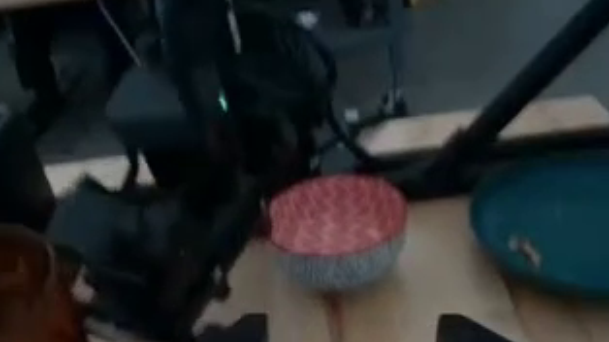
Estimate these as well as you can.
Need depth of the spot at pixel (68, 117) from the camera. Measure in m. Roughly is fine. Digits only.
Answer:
3.33
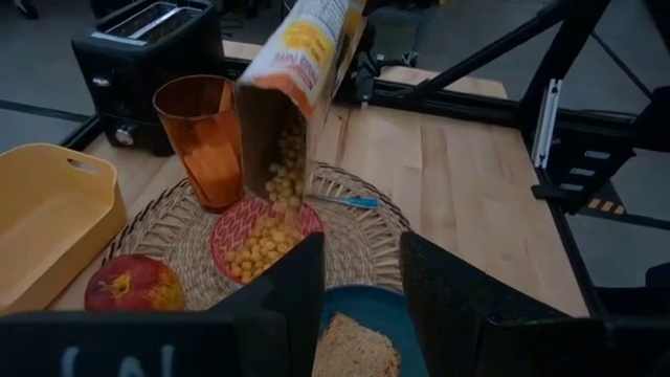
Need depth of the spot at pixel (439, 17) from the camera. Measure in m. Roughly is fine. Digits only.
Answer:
3.44
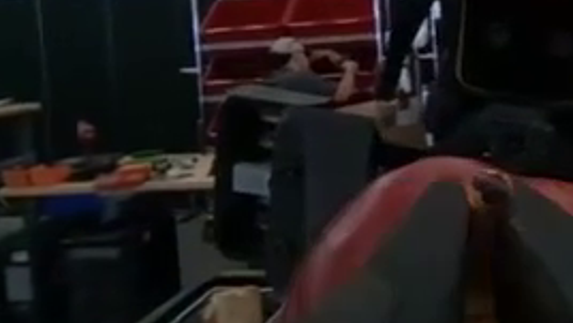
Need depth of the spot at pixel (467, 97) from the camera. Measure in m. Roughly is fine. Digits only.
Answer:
0.22
